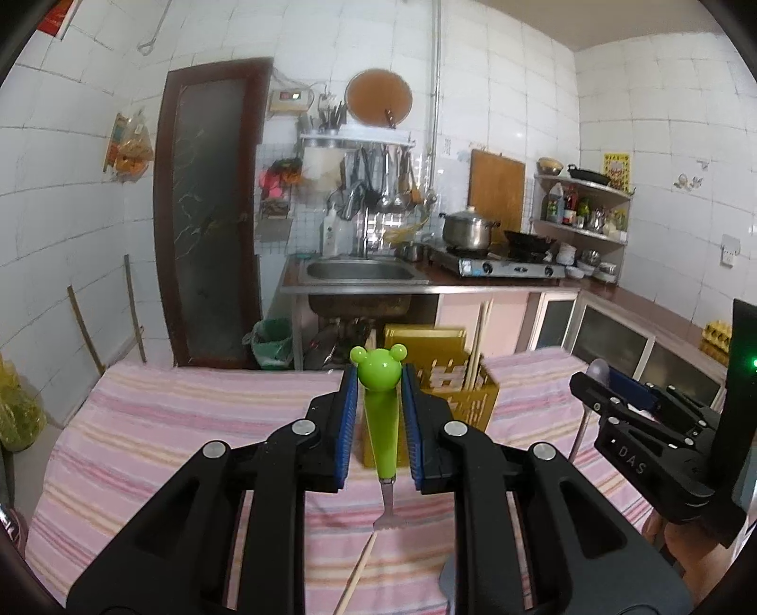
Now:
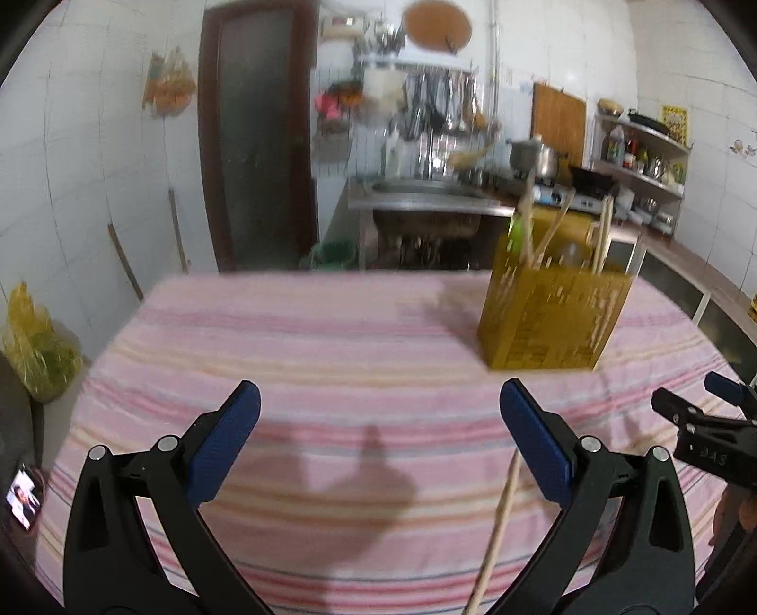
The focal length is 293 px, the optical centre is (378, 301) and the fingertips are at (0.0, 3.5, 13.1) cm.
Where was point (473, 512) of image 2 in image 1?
[327, 578]
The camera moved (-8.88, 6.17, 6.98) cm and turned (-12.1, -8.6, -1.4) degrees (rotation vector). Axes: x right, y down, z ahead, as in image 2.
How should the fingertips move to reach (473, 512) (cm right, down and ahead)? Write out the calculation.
Match in image 1: (327, 578)
Lens distortion: too large to triangulate
Estimated depth ≈ 16.5 cm
Right of the camera ≈ 7.0 cm
Down from the camera ≈ 15.4 cm
Offset = (right, down, depth) - fingertips = (7.0, 15.4, 16.5) - (0.0, 3.5, 13.1) = (7.0, 11.9, 3.4) cm
Between the fingers? no
